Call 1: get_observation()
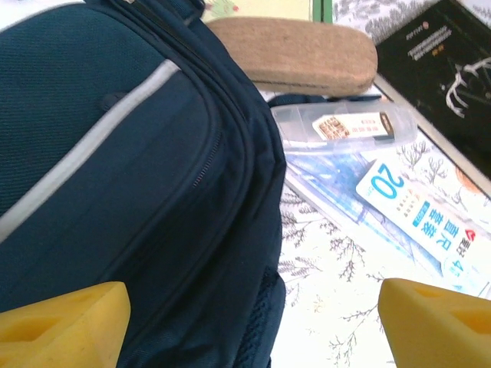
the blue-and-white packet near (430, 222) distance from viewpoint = 25.3cm
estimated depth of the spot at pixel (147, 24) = 21.4cm
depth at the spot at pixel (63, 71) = 17.9cm
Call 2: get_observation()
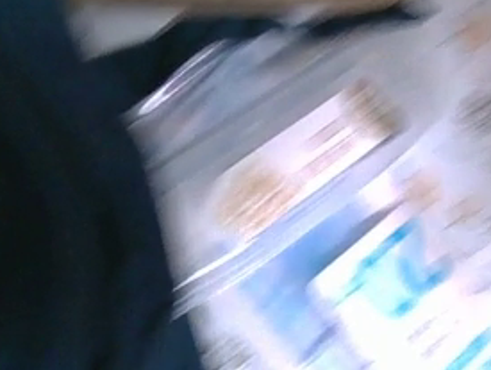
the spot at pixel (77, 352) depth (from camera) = 17.5cm
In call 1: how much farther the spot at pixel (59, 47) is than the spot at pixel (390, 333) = 9.7cm
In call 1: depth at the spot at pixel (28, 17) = 19.0cm
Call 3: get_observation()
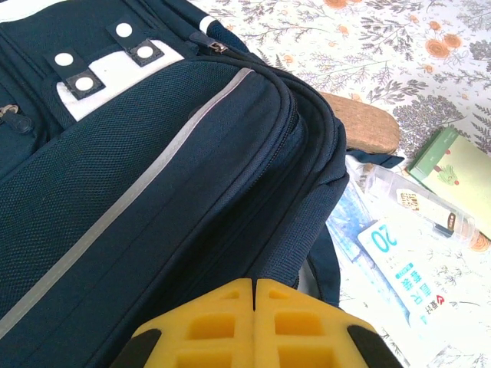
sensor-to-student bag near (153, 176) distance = 16.8cm
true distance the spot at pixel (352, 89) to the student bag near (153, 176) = 33.6cm
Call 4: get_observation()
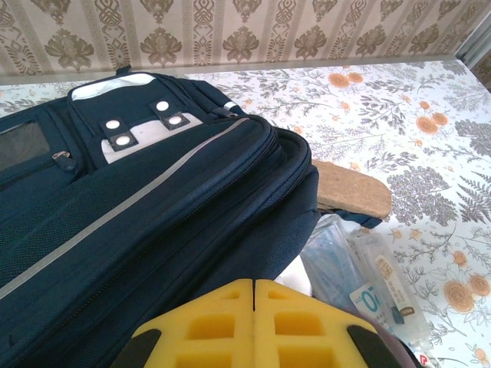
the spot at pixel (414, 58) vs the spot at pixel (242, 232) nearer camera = the spot at pixel (242, 232)
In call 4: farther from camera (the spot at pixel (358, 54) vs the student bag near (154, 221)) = the spot at pixel (358, 54)
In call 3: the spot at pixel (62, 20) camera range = 28.0cm
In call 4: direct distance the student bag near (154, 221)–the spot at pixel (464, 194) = 51.2cm
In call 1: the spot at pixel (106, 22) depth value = 19.5cm
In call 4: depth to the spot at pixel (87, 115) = 33.7cm
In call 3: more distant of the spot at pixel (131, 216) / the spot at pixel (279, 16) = the spot at pixel (279, 16)
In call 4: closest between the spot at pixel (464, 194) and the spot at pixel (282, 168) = the spot at pixel (282, 168)
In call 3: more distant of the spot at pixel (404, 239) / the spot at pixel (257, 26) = the spot at pixel (257, 26)
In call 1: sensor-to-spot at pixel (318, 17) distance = 30.9cm
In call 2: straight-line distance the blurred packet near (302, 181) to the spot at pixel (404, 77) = 5.7cm
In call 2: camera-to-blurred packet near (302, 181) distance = 25.6cm
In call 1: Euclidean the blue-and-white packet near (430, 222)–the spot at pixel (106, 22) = 29.1cm
